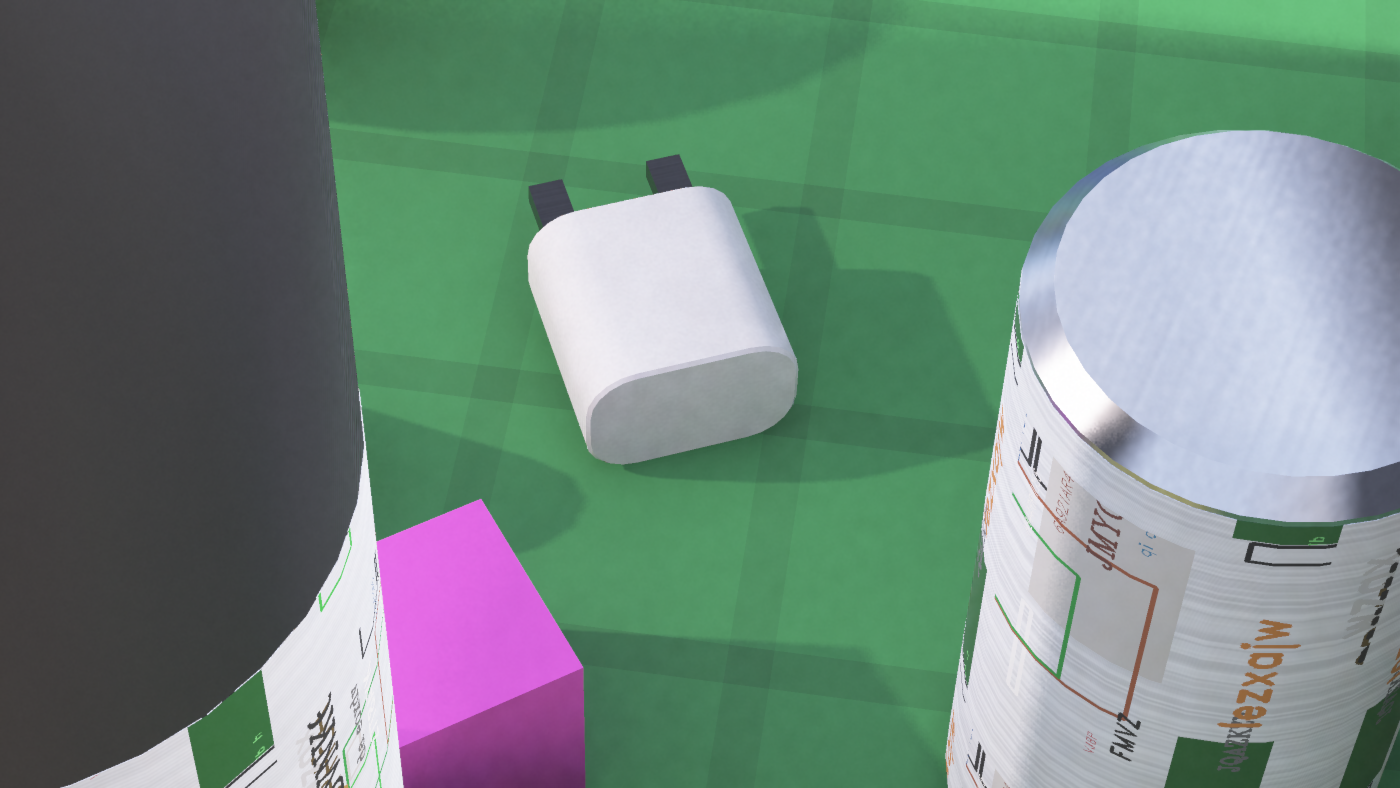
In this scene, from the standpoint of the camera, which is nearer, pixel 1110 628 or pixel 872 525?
pixel 1110 628

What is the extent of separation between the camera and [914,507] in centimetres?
51.7

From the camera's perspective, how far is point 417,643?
1.496ft

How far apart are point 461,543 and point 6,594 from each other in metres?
0.19

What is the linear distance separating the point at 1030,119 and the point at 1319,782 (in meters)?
0.18

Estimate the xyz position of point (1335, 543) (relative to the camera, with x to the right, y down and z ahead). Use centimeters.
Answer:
(7.9, 1.9, 37.5)

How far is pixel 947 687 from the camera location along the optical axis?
495mm

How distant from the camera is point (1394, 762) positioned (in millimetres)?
488

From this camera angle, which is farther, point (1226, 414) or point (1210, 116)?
point (1210, 116)

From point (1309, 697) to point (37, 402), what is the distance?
0.20 meters

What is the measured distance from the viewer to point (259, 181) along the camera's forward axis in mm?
266

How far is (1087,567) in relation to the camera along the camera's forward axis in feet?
1.30

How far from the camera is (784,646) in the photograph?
499 millimetres

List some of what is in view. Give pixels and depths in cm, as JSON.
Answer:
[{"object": "cube", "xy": [477, 662], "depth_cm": 45.4}]

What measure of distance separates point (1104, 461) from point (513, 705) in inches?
4.50

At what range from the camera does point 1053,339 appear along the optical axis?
0.39 meters

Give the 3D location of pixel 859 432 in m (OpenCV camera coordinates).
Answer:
(0.028, 0.007, 0.527)
